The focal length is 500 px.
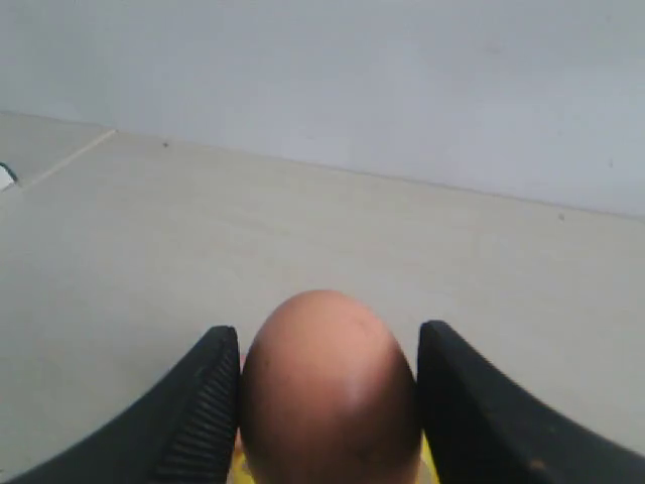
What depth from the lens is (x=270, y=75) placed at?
45.5cm

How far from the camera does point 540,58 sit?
0.315 meters

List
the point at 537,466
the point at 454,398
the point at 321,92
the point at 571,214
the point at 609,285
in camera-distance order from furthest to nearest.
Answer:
the point at 321,92, the point at 571,214, the point at 609,285, the point at 454,398, the point at 537,466

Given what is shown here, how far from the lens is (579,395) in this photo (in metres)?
0.257

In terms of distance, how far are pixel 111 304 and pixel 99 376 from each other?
0.071 metres

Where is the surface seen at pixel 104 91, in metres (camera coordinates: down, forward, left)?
(-0.165, 0.633, 0.273)

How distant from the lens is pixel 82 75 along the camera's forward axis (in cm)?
63.8

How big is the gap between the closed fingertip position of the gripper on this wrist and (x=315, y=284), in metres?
0.244

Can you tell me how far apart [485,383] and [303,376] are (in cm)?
3.6

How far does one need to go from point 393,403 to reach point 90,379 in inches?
11.96

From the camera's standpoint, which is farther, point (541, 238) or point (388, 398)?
point (541, 238)

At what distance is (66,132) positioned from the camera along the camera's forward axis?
2.312 feet

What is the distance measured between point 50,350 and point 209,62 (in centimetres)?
29.3

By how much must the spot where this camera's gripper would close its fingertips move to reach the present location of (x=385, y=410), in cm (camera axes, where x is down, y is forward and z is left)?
(0.5, -1.9, -1.2)

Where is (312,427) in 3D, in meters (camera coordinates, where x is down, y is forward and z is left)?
(0.040, 0.097, 0.002)

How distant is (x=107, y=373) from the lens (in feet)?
1.127

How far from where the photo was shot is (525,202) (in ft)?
1.252

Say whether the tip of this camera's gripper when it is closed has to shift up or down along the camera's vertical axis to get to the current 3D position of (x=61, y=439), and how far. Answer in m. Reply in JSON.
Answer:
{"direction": "down", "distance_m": 0.101}

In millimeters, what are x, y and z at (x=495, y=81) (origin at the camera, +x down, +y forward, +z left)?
(-96, 341, -119)

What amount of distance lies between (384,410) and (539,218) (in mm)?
304

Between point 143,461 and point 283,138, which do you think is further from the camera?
point 283,138

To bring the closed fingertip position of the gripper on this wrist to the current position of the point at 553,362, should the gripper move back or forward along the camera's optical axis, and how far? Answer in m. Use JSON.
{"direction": "forward", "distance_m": 0.155}

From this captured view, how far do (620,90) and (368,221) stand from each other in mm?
193

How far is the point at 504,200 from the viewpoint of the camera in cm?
38.8

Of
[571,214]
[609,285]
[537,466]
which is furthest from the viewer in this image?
[571,214]

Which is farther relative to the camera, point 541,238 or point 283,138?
point 283,138

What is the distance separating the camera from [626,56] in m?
0.288
